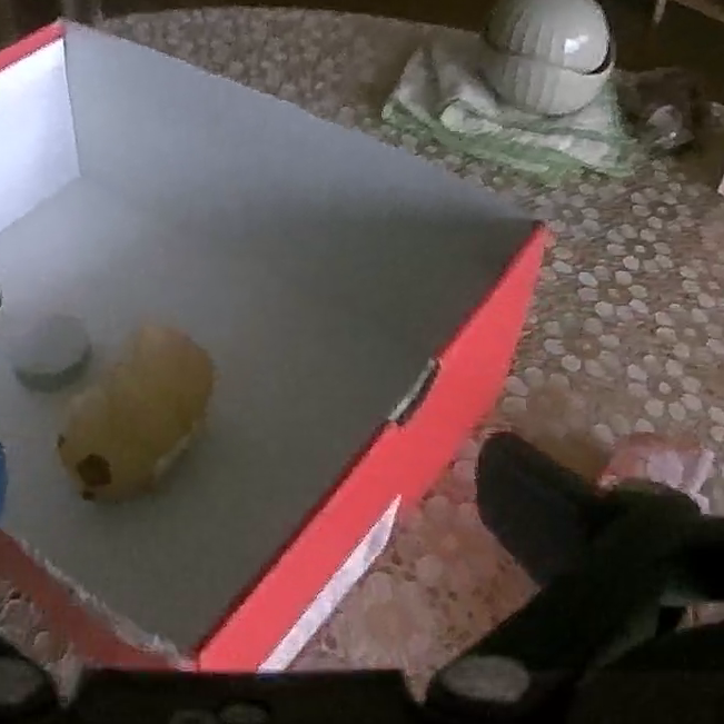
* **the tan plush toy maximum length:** 7.5 centimetres
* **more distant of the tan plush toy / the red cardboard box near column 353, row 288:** The red cardboard box
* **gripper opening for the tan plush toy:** 4.4 centimetres
